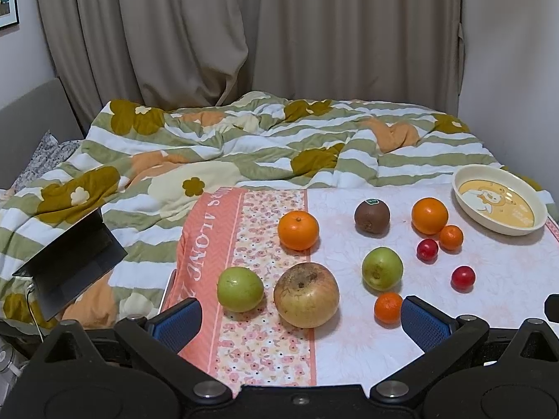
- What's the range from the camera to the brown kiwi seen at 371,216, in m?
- 0.441 meters.
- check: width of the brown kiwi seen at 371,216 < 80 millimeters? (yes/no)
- Yes.
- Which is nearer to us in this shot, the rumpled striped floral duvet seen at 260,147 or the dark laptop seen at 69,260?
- The dark laptop.
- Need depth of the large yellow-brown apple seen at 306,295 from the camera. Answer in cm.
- 31.0 centimeters.
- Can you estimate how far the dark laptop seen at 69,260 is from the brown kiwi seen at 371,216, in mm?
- 792 millimeters.
